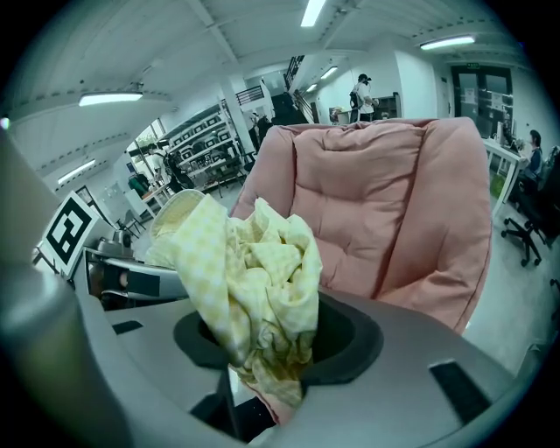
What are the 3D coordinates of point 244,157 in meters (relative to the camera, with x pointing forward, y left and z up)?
(2.733, 0.756, 1.446)

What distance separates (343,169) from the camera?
0.314 m

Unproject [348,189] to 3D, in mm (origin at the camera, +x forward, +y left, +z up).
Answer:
(332, -191, 89)

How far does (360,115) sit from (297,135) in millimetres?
2951

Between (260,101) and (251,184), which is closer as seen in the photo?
(251,184)

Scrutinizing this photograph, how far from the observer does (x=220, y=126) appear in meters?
2.443

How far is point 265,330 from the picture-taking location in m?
0.073

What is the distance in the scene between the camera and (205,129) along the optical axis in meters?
2.373

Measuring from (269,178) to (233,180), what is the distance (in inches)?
112.12

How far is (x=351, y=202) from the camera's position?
0.345 m

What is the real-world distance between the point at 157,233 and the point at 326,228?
0.397 m

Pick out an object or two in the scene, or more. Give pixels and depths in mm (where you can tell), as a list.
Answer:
- pink seat (385,211): 269 mm
- cloth (258,290)

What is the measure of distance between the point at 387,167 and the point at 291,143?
307 mm

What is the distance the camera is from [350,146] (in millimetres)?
287

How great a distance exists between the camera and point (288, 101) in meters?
3.433

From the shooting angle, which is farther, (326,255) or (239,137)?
(239,137)

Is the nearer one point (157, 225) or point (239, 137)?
point (157, 225)

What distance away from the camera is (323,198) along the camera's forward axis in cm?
40.2
